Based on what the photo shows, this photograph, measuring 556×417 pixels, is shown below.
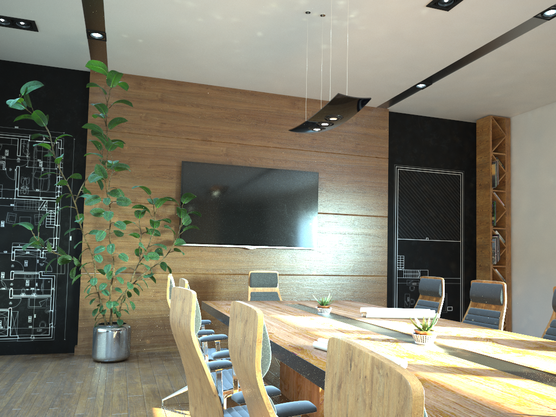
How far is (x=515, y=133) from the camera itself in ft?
26.0

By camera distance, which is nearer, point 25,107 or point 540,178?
point 25,107

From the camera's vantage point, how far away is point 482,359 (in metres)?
2.44

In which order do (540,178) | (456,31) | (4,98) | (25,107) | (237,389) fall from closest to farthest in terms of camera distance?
1. (237,389)
2. (456,31)
3. (25,107)
4. (4,98)
5. (540,178)

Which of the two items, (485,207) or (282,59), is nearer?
(282,59)

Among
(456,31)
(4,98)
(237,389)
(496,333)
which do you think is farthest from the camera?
(4,98)

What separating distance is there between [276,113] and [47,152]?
3.17 metres

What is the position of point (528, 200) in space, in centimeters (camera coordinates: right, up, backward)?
(396, 48, -760)

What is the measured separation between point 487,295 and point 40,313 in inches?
206

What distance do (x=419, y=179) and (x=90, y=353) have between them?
5607mm

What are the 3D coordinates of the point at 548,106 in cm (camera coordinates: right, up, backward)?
(411, 189, -731)

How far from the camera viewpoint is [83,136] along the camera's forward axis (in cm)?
637

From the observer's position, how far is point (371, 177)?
7565 mm

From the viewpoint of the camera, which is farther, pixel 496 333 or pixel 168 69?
pixel 168 69

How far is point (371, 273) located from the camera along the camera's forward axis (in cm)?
749

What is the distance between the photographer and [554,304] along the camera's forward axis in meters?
3.69

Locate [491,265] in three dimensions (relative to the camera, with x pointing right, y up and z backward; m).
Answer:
(3.42, -0.56, -7.72)

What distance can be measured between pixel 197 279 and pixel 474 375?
16.3 feet

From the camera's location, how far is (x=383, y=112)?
7.69 meters

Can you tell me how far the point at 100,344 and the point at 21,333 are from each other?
1.19 meters

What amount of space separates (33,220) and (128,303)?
1.60 metres

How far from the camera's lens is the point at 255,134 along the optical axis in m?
7.00

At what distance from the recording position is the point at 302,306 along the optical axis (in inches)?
194
